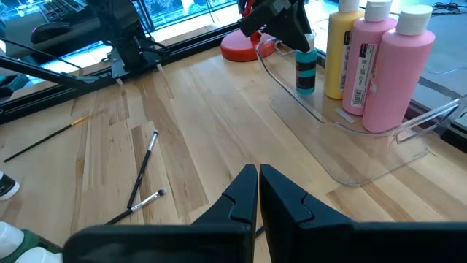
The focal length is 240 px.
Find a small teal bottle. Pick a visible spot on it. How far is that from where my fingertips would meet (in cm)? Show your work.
Where the fingertips would meet: at (260, 172), depth ≈ 10.9 cm
Small teal bottle: at (305, 58), depth ≈ 37.5 cm
Forward = object depth − fingertip depth = 37.5 − 10.9 = 26.6 cm
Right of the fingertips ≈ 9.7 cm
Down from the fingertips ≈ -13.4 cm
Straight-line distance = √(forward² + right² + down²) = √(26.6² + 9.7² + (-13.4)²) = 31.3 cm
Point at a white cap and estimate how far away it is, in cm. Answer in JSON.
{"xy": [416, 14], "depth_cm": 23.4}
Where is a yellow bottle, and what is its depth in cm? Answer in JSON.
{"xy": [343, 18], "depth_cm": 32.1}
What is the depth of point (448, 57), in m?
1.811
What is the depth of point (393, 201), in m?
0.271
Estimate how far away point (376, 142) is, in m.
0.334
